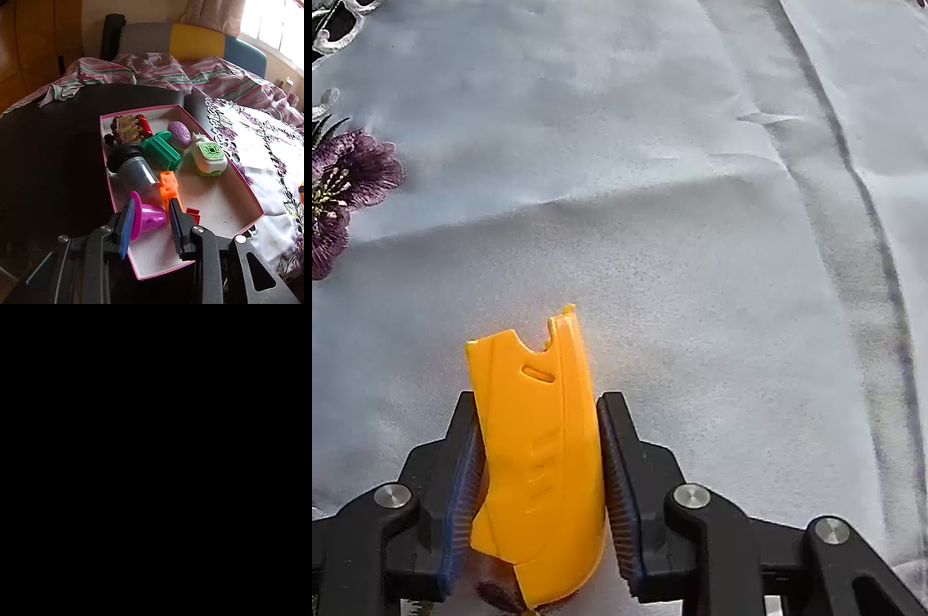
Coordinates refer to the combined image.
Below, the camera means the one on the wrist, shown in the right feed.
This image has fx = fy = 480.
[INFO] farther from camera (the spot at (682, 527) vs the embroidered cloth at (629, 125)): The embroidered cloth at (629, 125).
[INFO] foreground pick, the spot at (681, 256) vs the spot at (577, 506): The spot at (577, 506).
[INFO] the spot at (902, 533) vs the spot at (775, 3) farther: The spot at (775, 3).
[INFO] the embroidered cloth at (629, 125) to the spot at (902, 533) dist: 169 mm.
[INFO] 3D dist the spot at (577, 506) to the spot at (775, 3): 223 mm.
[INFO] depth reading for the spot at (716, 332): 140 mm.
[INFO] the spot at (444, 12) depth value: 164 mm.
